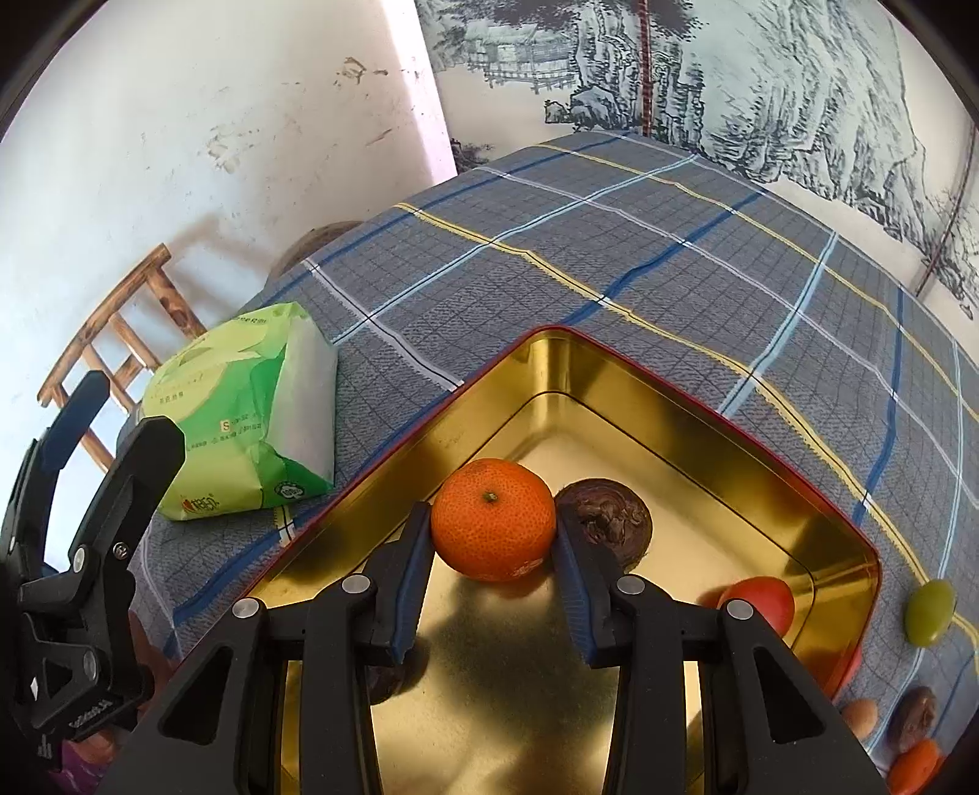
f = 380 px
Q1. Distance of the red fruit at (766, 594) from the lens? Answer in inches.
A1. Approximately 3.8 in.

